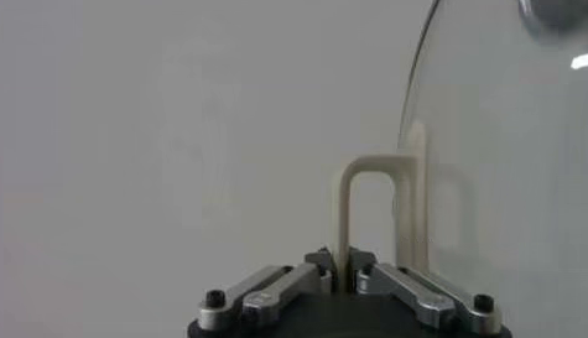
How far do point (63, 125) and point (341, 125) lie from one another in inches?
18.33

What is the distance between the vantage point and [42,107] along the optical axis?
710mm

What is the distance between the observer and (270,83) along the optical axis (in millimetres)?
611

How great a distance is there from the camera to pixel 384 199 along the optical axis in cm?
55.8

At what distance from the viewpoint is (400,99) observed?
0.567 metres

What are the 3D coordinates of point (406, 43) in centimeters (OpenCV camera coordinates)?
(16.1, -17.9, 57.0)

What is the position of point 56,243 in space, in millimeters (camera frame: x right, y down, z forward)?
(-381, 119, 681)

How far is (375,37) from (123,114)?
42.3cm

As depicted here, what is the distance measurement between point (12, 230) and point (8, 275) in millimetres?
71

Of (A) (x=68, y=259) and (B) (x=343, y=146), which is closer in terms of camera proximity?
(B) (x=343, y=146)

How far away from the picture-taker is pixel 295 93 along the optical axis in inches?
23.38

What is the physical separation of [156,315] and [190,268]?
90 millimetres

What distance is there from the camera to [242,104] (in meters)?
0.645

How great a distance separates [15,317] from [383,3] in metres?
0.752

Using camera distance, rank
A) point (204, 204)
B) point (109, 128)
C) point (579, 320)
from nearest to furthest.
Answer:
1. point (579, 320)
2. point (204, 204)
3. point (109, 128)

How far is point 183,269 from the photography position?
62.6 centimetres

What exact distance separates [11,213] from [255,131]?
0.439 meters

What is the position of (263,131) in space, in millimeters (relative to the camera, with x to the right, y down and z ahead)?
(-44, -54, 600)

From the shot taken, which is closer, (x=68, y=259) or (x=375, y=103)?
(x=375, y=103)

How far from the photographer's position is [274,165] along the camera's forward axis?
23.26 inches

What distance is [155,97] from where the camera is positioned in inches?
27.02

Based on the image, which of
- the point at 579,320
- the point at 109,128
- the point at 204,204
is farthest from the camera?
the point at 109,128
